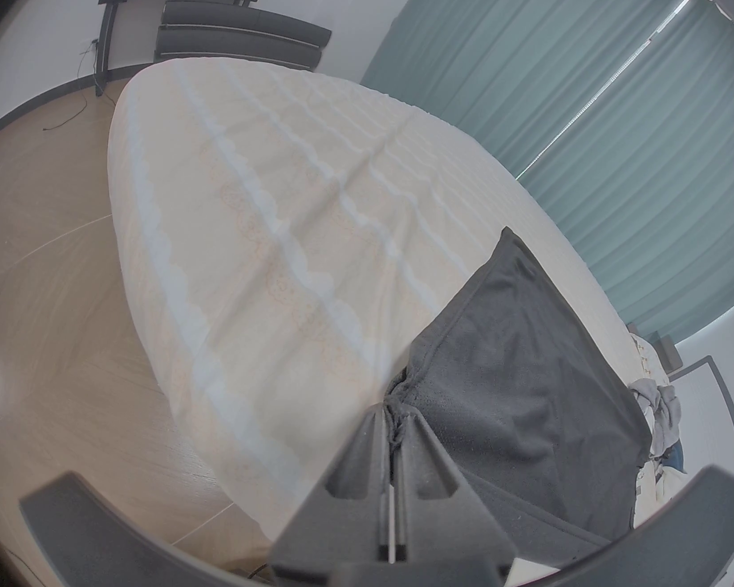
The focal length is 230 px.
Along the viewing direction, how far away is pixel x=276, y=147 (centimeters)? Just the number.
=> 19.4
Pixel x=449, y=317 or pixel x=311, y=448, which one's closer?
=> pixel x=311, y=448
Determine the distance from pixel x=433, y=275 to pixel x=276, y=147. Answer in centimeters. Just the number.
=> 19.3
